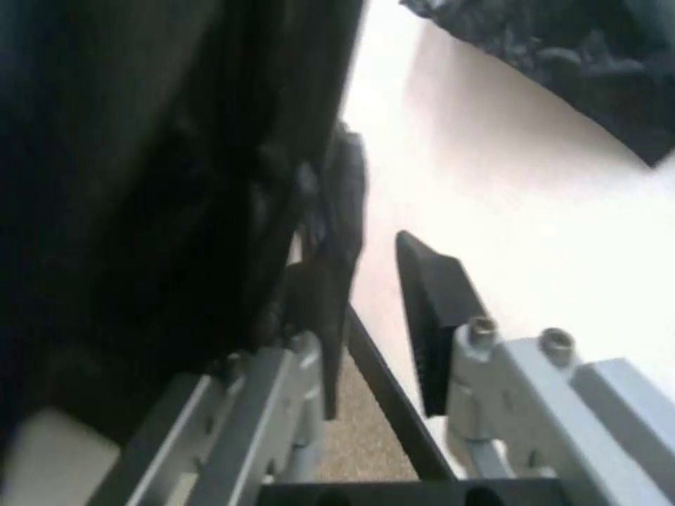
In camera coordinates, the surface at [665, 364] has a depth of 281 mm.
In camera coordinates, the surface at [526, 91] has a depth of 352 mm.
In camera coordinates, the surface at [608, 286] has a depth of 308 mm.
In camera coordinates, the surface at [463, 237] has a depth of 427 mm.
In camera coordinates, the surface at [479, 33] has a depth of 317 mm.
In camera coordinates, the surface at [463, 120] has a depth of 414 mm.
